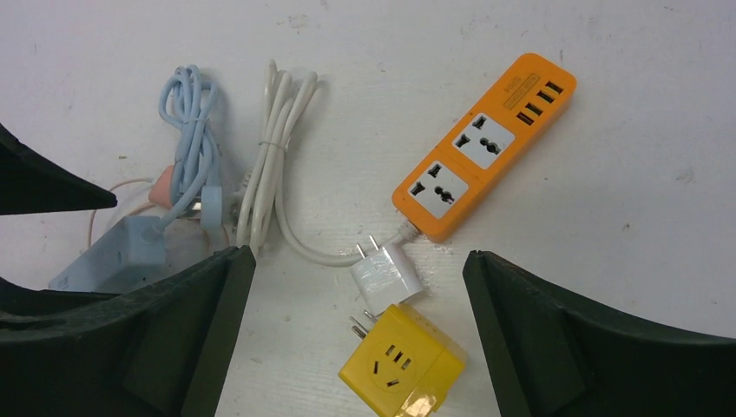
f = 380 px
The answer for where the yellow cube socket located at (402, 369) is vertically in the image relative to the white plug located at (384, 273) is down.
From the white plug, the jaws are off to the left as seen in the photo.
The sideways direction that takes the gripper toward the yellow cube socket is right.
